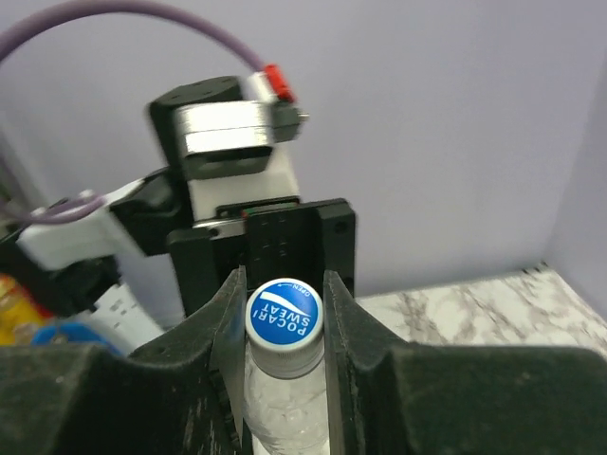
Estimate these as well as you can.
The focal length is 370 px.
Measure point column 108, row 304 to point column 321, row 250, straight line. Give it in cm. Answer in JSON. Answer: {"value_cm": 39.6}
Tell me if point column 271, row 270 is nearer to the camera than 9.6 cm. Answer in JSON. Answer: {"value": false}
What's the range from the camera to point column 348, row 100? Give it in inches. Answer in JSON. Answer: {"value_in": 24.8}
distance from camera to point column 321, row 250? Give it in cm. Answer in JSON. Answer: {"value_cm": 20.6}
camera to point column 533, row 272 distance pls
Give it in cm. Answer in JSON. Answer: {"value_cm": 86.1}
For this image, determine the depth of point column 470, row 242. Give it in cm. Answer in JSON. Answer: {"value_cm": 84.3}
